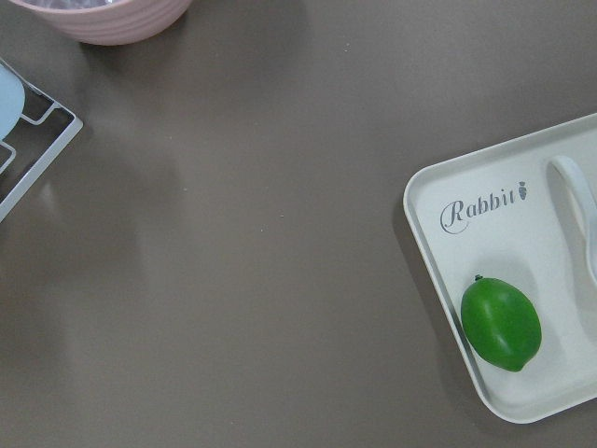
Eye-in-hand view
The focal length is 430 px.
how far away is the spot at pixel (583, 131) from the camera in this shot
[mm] Looks like 404 millimeters.
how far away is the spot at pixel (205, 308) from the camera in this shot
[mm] Looks like 365 millimeters.
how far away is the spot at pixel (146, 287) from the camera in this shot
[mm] Looks like 368 millimeters.
